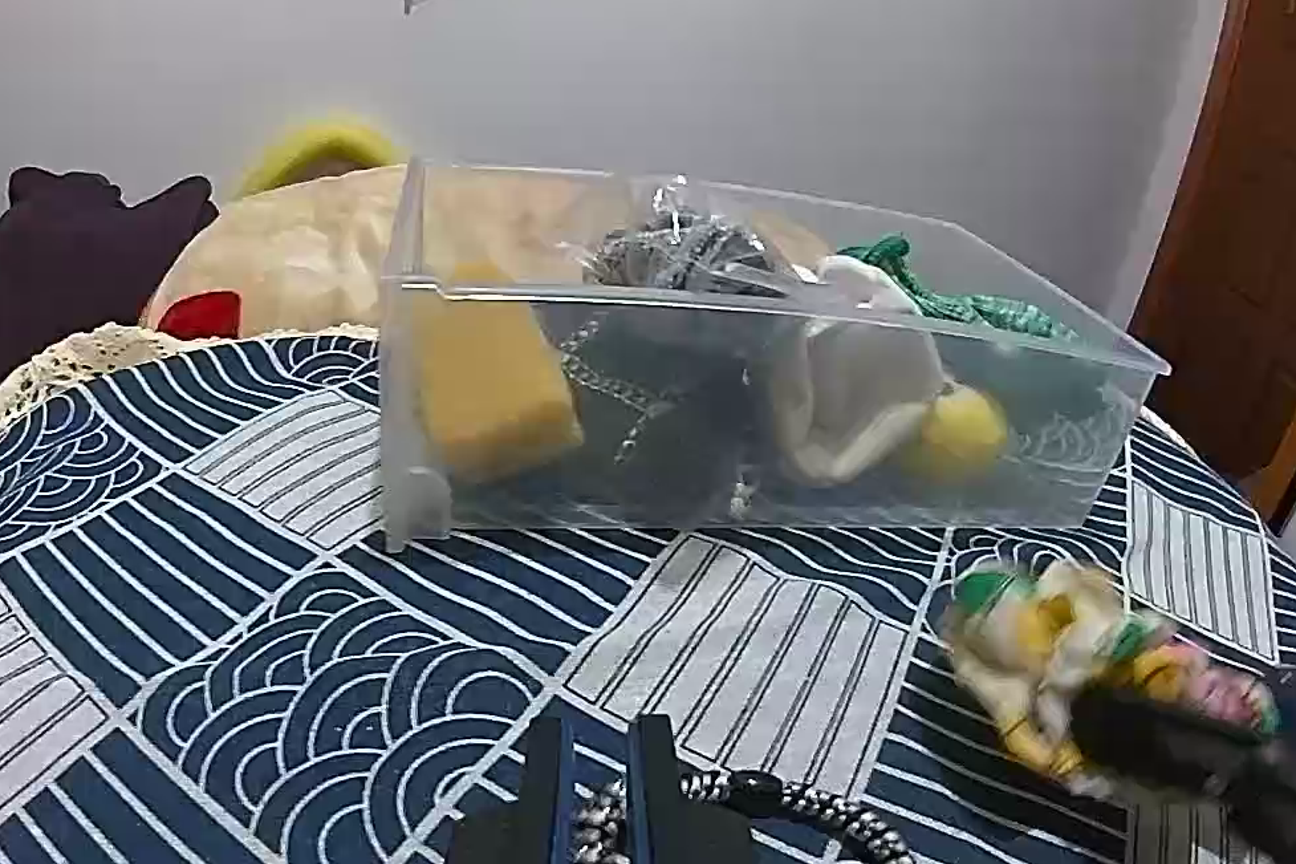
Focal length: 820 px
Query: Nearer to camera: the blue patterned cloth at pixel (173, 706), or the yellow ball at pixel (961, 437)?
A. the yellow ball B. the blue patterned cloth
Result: B
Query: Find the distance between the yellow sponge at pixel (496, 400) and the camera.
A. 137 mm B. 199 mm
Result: B
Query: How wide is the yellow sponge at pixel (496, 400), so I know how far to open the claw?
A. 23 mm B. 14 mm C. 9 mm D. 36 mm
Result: D
